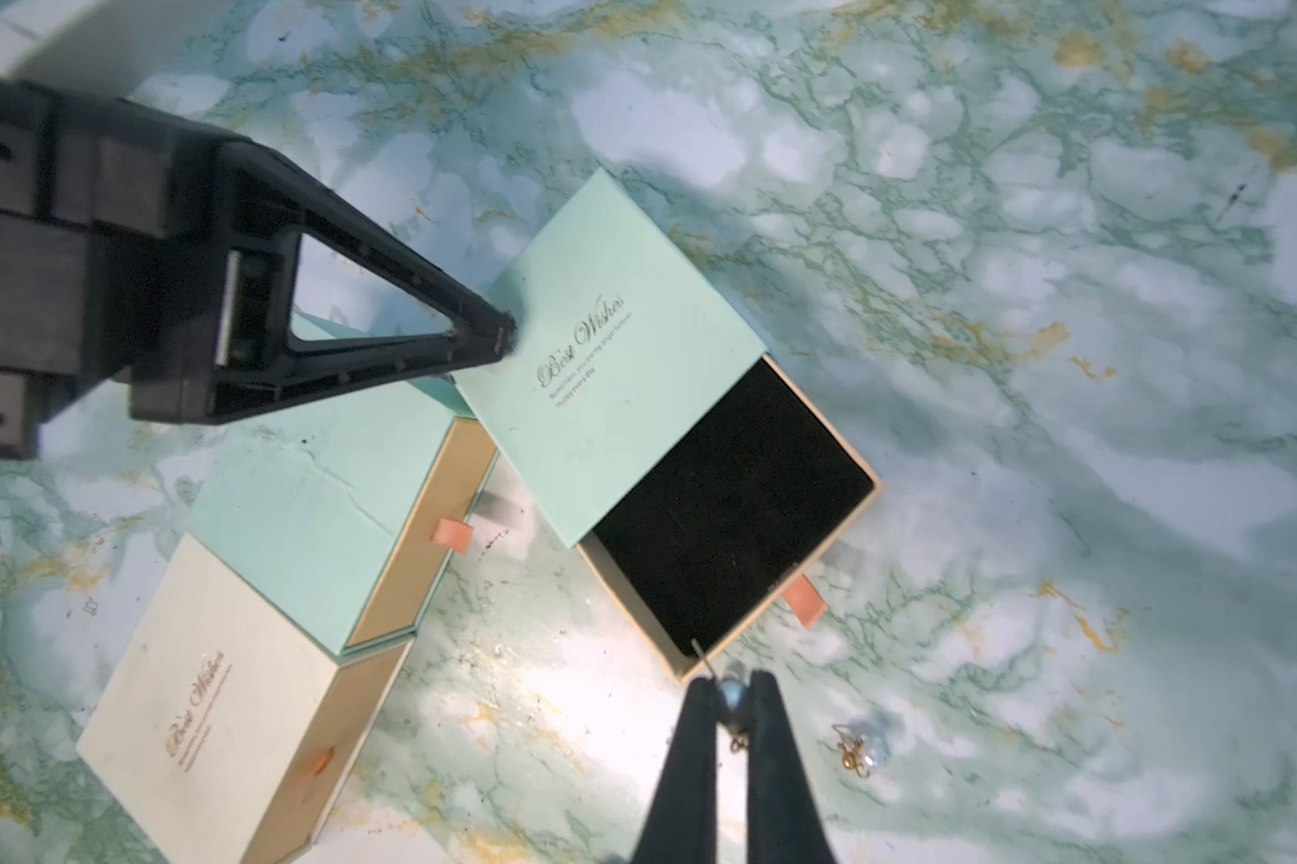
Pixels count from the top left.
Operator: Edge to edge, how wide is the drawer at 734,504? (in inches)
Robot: 2.2 in
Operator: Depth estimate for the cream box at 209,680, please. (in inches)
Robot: 7.7 in
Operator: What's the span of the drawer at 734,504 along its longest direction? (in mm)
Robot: 86 mm
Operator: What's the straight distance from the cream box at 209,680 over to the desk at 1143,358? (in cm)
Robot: 35.3 cm
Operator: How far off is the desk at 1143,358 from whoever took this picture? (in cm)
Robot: 17.4 cm
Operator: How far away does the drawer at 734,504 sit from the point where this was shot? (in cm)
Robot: 17.0 cm
